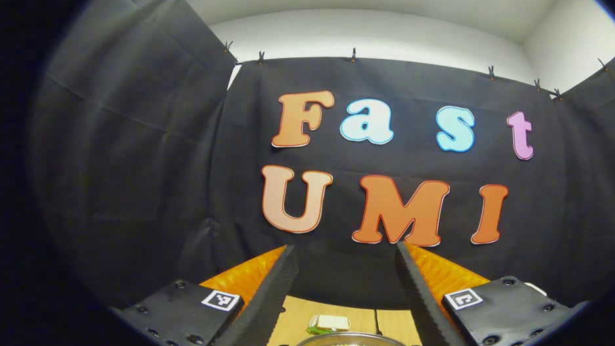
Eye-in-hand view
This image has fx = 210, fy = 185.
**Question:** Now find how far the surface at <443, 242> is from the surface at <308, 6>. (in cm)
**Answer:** 347.9 cm

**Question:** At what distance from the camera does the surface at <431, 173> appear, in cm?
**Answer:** 75.7 cm

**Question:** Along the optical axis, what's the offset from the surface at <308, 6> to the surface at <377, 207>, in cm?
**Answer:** -136.3 cm

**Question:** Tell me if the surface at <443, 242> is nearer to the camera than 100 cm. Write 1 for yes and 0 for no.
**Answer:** 1

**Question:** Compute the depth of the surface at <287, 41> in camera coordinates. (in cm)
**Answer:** 224.0 cm

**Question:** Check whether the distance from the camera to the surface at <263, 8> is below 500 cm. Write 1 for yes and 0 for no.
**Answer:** 1

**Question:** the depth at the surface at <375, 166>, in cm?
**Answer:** 83.7 cm

